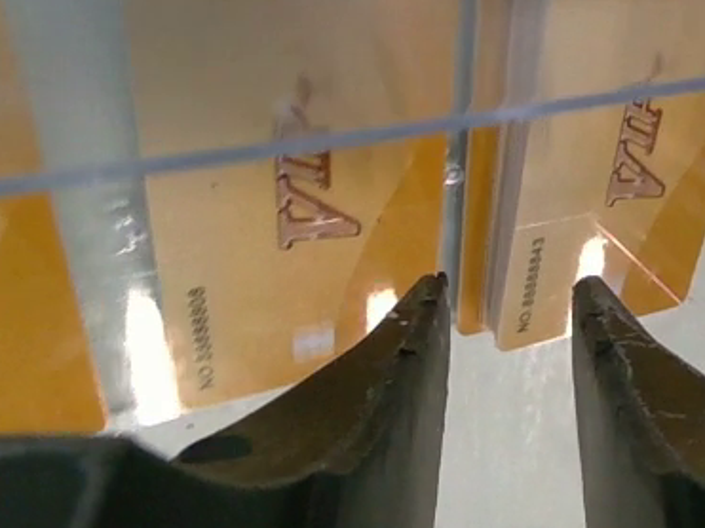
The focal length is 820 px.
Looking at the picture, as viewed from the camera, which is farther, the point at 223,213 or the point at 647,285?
the point at 647,285

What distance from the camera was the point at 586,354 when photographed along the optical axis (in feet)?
0.356

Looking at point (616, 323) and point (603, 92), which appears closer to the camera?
point (616, 323)

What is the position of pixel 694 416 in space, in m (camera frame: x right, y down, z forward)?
(0.034, 0.016, 0.078)

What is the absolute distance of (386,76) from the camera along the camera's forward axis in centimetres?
14.8

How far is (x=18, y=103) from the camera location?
133mm

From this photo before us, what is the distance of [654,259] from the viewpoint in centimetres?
18.5

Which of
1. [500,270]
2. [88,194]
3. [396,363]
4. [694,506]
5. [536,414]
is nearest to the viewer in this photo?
[694,506]

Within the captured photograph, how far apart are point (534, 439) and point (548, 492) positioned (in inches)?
1.10

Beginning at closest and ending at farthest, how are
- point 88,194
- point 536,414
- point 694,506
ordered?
point 694,506
point 88,194
point 536,414

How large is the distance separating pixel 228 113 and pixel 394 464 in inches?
3.15

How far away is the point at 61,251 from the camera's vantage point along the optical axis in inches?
5.87

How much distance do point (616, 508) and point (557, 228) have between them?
0.096 m

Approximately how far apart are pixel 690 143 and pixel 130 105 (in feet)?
0.368

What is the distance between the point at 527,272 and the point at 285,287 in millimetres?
50

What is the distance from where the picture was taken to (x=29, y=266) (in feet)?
0.488

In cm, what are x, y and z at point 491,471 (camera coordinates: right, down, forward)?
(4.0, 5.8, 23.2)

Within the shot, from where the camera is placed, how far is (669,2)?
152mm

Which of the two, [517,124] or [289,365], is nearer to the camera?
[517,124]

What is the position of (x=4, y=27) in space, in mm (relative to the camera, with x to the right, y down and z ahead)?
(-49, -35, 127)

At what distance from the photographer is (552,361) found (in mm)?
214

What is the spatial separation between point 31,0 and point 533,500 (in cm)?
19.3

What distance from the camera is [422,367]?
0.342ft
